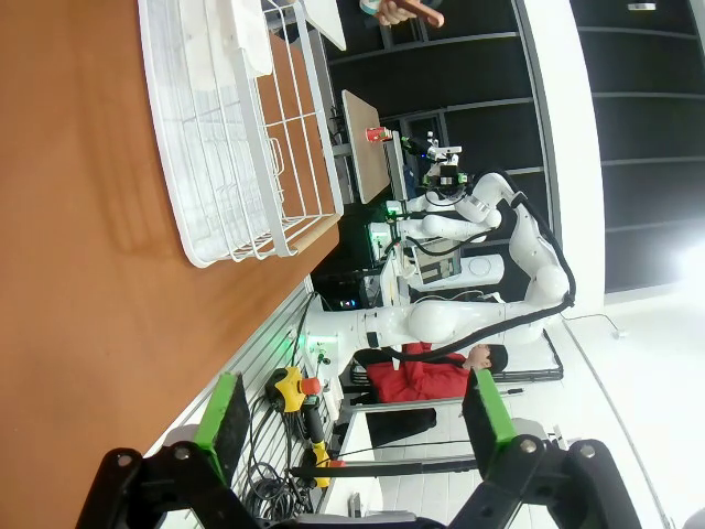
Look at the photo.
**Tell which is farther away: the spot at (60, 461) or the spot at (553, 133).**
spot at (553, 133)

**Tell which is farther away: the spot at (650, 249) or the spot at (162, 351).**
spot at (650, 249)

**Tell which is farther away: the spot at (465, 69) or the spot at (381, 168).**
spot at (465, 69)

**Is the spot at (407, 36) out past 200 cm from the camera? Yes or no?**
Yes

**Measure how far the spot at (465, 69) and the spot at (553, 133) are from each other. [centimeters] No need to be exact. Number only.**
128

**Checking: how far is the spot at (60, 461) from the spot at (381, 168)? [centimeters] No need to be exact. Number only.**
257

